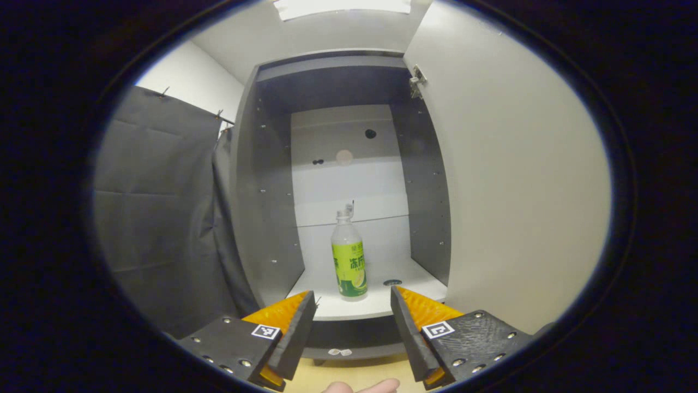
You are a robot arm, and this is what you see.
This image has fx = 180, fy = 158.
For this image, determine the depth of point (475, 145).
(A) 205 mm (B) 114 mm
A
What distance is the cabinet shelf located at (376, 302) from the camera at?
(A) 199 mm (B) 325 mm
B
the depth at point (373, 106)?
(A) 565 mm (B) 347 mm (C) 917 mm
A
